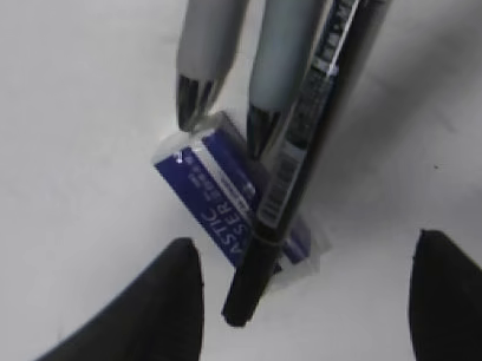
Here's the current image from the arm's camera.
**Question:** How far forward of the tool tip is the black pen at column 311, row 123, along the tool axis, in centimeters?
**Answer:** 2.6 centimeters forward.

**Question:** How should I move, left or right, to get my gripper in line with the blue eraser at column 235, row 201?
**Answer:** The answer is left.

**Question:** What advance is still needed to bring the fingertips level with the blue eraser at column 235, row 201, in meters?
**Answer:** 0.030 meters more.

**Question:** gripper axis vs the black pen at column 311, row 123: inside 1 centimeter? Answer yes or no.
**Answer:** No.

